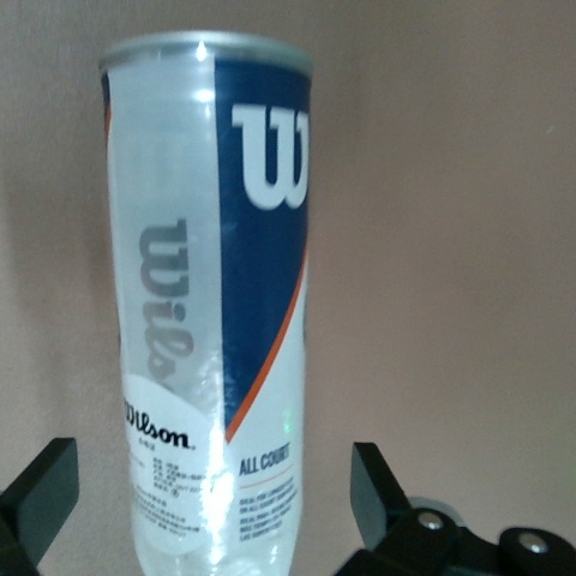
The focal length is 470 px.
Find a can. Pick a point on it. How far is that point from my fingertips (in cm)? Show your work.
Where the fingertips would meet: at (215, 468), depth ≈ 16.4 cm
Can: at (208, 108), depth ≈ 13.6 cm
Forward = object depth - fingertip depth = 13.6 - 16.4 = -2.8 cm
Right of the fingertips ≈ 0.0 cm
Down from the fingertips ≈ -11.6 cm
Straight-line distance = √(forward² + right² + down²) = √((-2.8)² + 0.0² + (-11.6)²) = 11.9 cm
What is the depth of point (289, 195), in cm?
15.3
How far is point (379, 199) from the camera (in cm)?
23.4
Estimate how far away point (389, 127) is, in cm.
22.7
